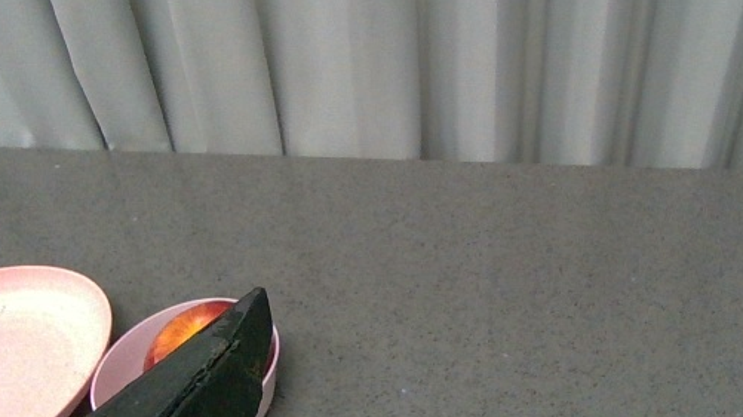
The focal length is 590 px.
Measured left/right from the fingertips, the bowl at (120,367) sits 0.241 metres left.
From the lens, the bowl at (120,367) is about 0.409 metres away.
